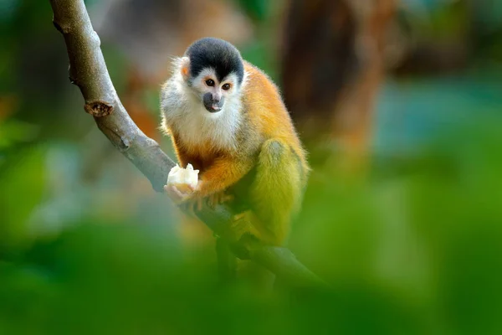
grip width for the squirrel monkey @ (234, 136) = 0.12 meters
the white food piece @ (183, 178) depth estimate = 0.77 meters
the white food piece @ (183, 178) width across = 0.02 meters
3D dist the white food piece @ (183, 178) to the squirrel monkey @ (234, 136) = 0.12 meters
